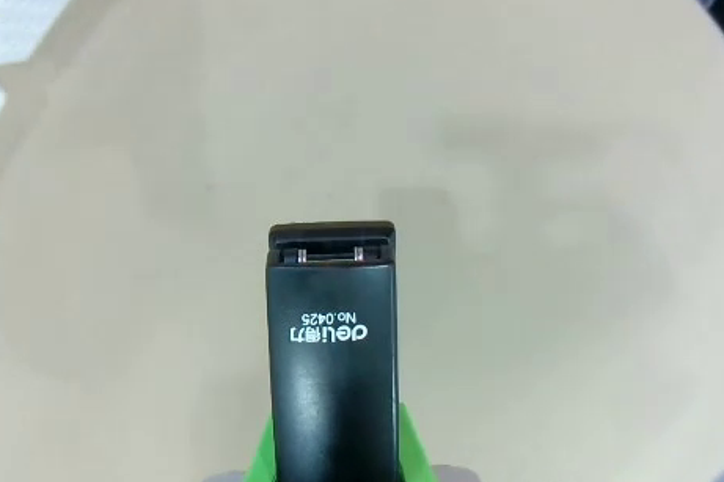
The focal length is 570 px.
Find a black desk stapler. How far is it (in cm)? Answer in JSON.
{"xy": [332, 412], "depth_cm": 11.2}
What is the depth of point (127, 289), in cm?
30.2
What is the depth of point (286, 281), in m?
0.112
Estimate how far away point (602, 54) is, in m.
0.253
